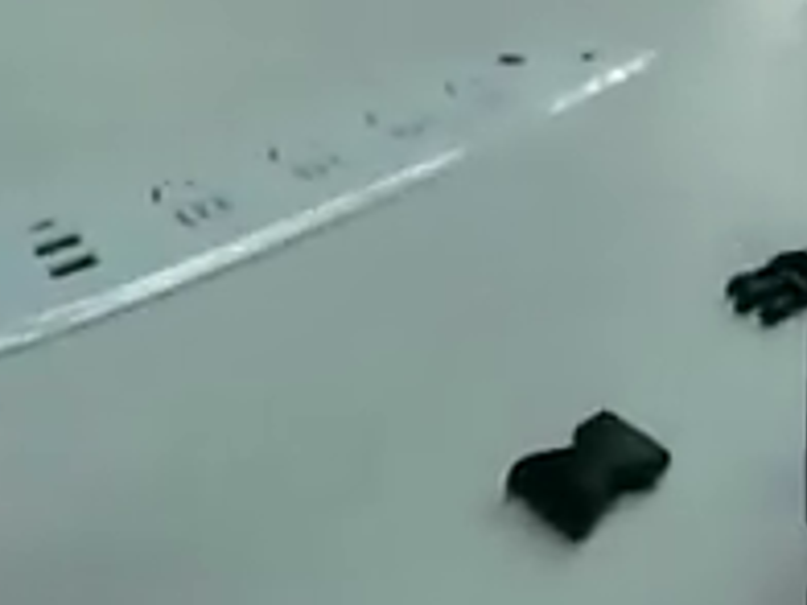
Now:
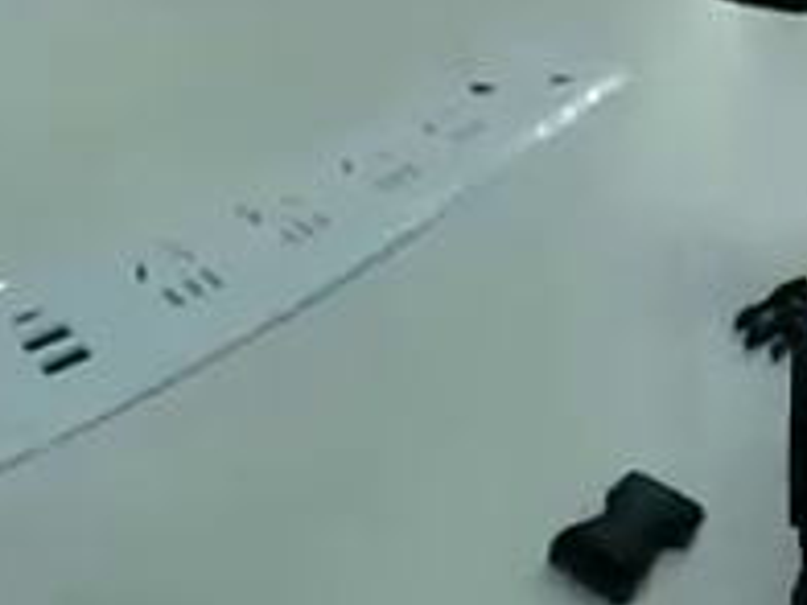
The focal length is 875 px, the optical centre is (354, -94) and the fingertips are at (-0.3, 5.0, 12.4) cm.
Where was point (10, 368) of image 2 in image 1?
[18, 273]
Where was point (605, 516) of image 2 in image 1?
[570, 451]
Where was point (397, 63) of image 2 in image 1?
[428, 37]
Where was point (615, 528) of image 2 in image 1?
[579, 464]
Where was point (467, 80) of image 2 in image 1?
[496, 52]
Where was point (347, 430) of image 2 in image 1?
[334, 350]
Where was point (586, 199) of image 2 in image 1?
[603, 163]
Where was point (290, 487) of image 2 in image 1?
[270, 397]
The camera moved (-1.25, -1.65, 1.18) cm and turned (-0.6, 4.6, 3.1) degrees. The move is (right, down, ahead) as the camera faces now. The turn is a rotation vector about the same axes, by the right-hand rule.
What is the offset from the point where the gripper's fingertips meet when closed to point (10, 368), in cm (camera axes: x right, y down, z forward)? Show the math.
In image 1: (18, 273)
Lens distortion: too large to triangulate
Estimated depth ≈ 17.9 cm
Right of the camera ≈ -8.4 cm
Down from the camera ≈ 11.2 cm
Offset = (right, down, depth) - fingertips = (-8.4, 11.2, 17.9) - (-0.3, 5.0, 12.4) = (-8.1, 6.2, 5.5) cm
Between the fingers? no
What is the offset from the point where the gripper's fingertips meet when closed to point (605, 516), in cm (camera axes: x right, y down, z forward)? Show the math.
In image 1: (570, 451)
Lens distortion: too large to triangulate
Estimated depth ≈ 13.4 cm
Right of the camera ≈ 4.9 cm
Down from the camera ≈ 11.8 cm
Offset = (right, down, depth) - fingertips = (4.9, 11.8, 13.4) - (-0.3, 5.0, 12.4) = (5.2, 6.8, 1.0) cm
Between the fingers? no
